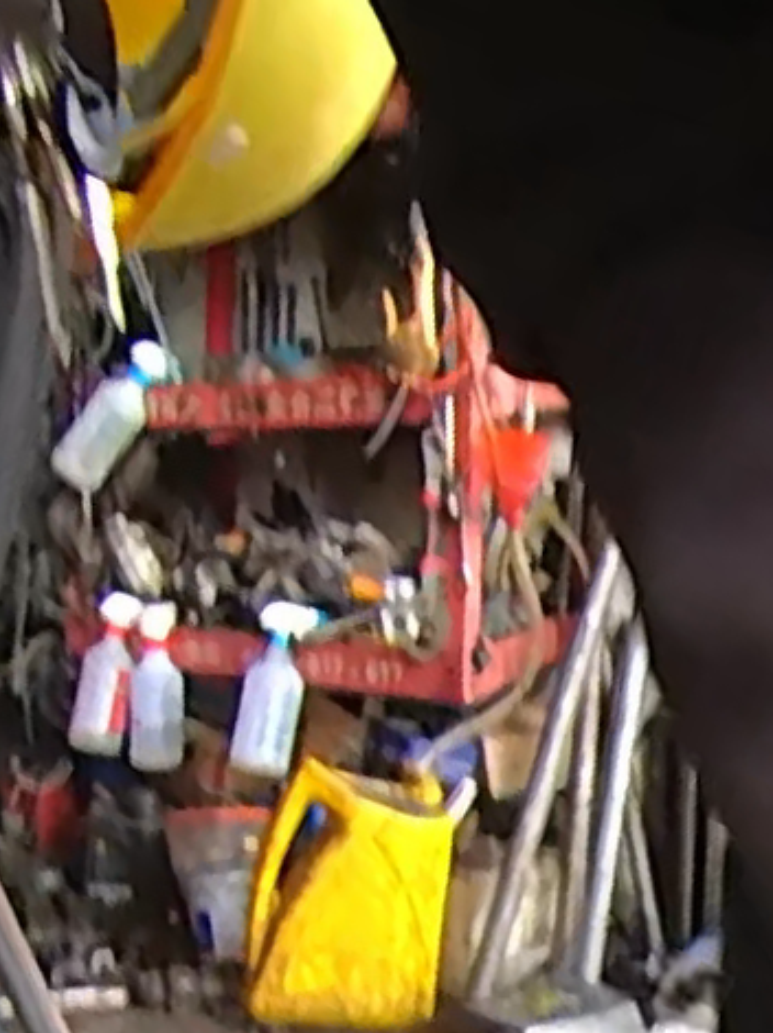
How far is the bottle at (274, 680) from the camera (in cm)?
183.5
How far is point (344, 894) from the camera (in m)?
1.595
